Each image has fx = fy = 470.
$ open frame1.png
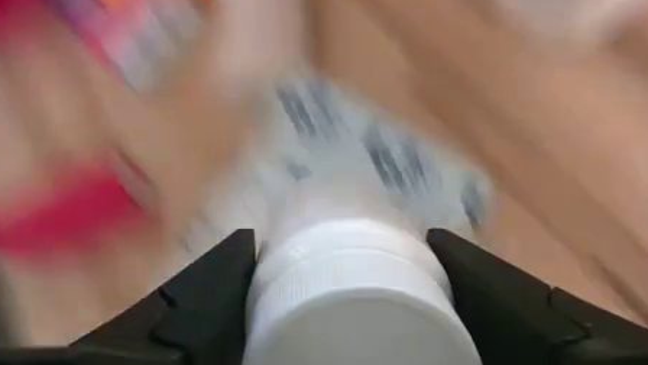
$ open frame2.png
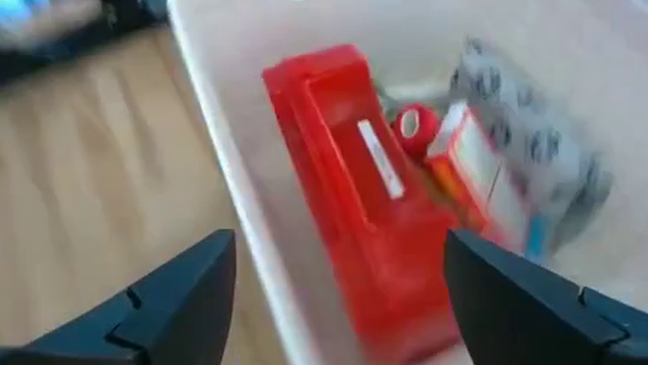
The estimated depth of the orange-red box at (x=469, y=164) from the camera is 35.7 centimeters.
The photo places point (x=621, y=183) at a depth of 36.8 centimeters.
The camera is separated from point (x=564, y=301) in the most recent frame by 7.2 centimeters.
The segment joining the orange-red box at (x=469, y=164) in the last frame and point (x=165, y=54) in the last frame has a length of 47.5 centimeters.
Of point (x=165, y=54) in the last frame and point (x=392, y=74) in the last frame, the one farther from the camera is point (x=165, y=54) in the last frame.
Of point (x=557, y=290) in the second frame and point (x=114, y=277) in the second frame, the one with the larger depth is point (x=114, y=277) in the second frame.
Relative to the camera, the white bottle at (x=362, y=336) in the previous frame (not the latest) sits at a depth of 6.7 centimeters.
